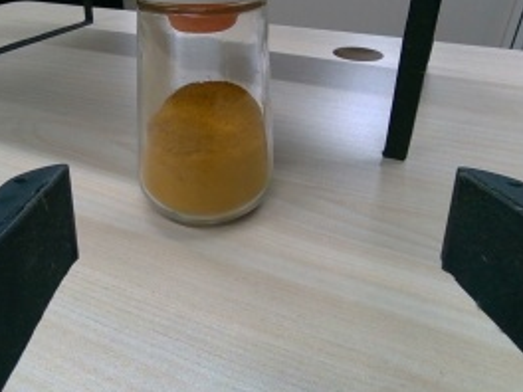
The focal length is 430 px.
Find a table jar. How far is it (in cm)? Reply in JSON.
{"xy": [205, 66], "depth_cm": 19.7}
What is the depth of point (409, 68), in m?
0.256
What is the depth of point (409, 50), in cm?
25.2
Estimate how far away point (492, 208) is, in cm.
8.1
